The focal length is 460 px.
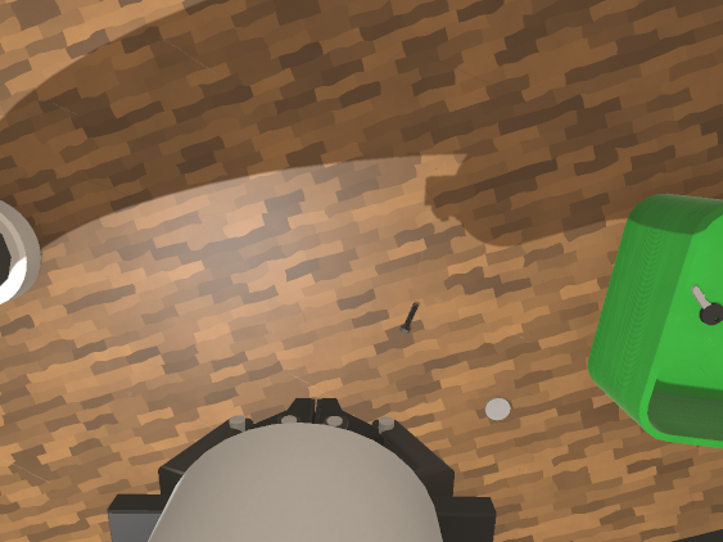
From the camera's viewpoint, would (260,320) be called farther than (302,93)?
Yes

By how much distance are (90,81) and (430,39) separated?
257 mm

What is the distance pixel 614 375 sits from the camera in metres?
0.362

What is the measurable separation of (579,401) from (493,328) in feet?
0.346

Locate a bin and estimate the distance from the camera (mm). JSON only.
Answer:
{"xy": [697, 352], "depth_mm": 398}

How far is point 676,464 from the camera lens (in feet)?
1.402

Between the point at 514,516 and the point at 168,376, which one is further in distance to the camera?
the point at 514,516

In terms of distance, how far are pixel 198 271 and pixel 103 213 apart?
87mm

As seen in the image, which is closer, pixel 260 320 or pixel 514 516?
pixel 260 320

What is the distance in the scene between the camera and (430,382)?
1.328ft

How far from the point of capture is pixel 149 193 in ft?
1.189

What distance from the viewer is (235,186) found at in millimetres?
362

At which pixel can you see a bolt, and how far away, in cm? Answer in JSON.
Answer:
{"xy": [409, 319], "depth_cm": 38.5}

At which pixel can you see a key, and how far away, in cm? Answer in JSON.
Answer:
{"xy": [708, 308], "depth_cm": 38.5}

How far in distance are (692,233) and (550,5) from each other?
0.186 meters

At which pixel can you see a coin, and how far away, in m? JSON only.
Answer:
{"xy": [497, 409], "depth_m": 0.410}

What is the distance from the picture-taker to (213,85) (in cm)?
34.4

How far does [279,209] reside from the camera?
36.7cm

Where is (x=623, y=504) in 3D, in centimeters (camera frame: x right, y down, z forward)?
(24.4, 21.7, 43.7)

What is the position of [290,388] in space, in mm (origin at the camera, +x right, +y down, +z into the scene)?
(-63, 104, 405)

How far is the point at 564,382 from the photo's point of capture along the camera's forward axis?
1.333ft
